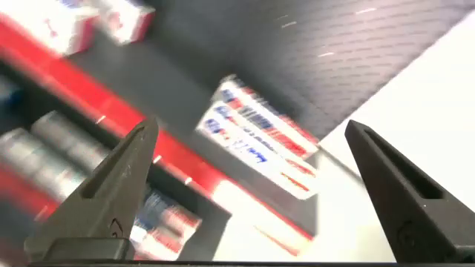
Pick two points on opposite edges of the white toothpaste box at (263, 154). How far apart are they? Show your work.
Actual size ≈ 17.1 cm
Edge pixels: (205, 113), (296, 177)
Apparent size = √((296 - 205)² + (177 - 113)²) = 111 px
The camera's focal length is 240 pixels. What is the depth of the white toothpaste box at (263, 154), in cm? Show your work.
Depth = focal length · actual size / apparent size = 240 · 17.1 / 111 = 37.0 cm
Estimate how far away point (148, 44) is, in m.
0.45
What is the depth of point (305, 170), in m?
0.38
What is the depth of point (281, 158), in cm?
36.8
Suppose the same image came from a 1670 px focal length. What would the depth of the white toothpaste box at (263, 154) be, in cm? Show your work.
Depth = focal length · actual size / apparent size = 1670 · 17.1 / 111 = 257.3 cm
